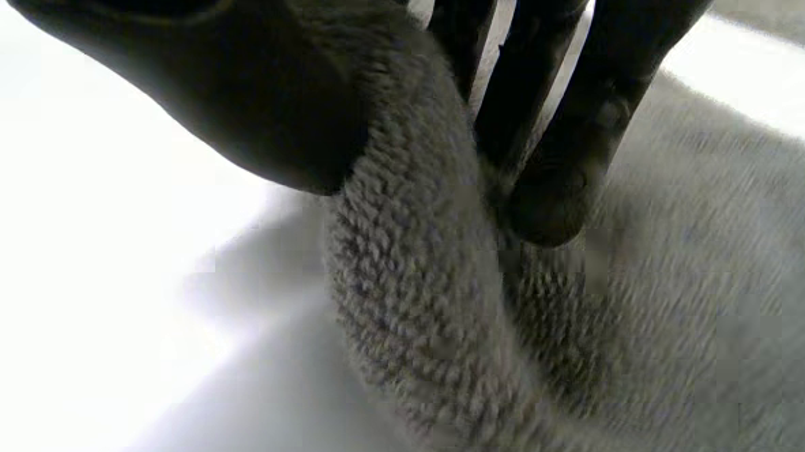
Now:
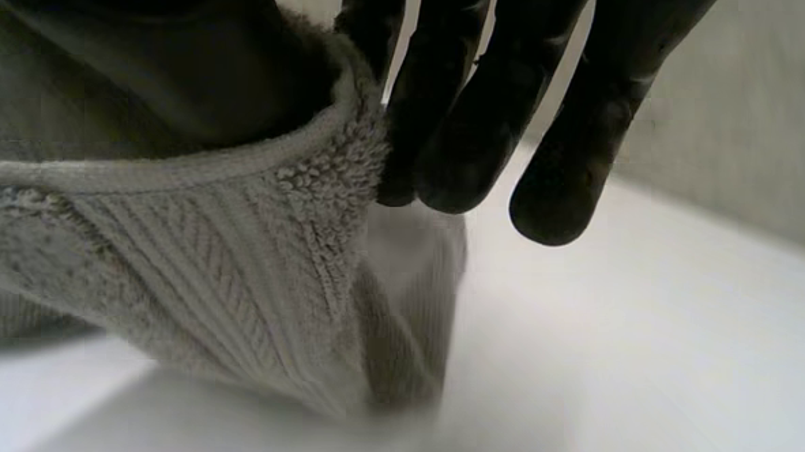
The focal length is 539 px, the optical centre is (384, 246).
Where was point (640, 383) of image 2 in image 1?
out of view
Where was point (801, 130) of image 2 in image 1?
out of view
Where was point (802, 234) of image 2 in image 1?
out of view
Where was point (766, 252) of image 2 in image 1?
out of view
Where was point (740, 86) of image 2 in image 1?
out of view
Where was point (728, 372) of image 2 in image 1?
out of view
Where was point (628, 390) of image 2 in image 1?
out of view
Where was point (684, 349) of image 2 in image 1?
out of view
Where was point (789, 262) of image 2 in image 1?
out of view
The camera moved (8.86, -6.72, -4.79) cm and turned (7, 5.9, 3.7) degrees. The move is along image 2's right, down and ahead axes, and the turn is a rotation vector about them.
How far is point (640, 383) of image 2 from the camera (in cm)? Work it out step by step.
Same point in image 1: out of view, so can't triangulate
Estimated depth ≈ 39.0 cm
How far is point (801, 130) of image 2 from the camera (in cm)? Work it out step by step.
Same point in image 1: out of view, so can't triangulate
Estimated depth ≈ 51.8 cm
